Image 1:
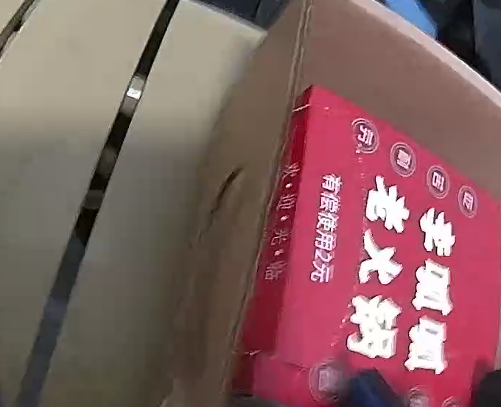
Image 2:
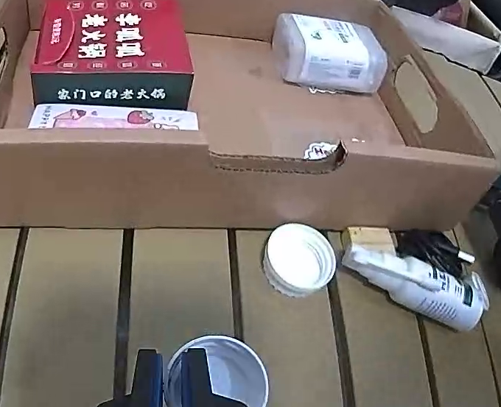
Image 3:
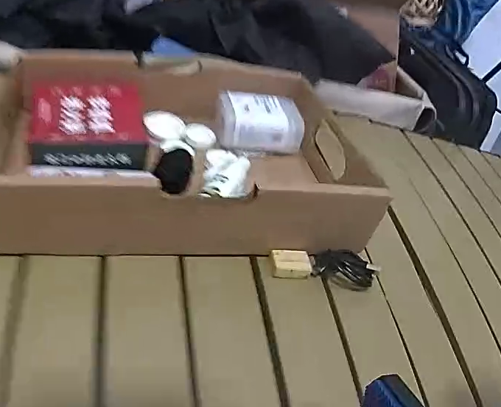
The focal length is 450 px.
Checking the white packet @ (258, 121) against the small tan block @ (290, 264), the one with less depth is the small tan block.
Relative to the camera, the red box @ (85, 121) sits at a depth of 15.1 in.
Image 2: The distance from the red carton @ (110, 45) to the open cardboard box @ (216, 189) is 5.5 in.
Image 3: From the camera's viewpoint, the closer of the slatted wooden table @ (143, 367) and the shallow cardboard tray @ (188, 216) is the slatted wooden table.
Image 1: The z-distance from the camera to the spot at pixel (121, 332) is 5.1 in.
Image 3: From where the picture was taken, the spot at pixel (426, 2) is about 36.9 in away.
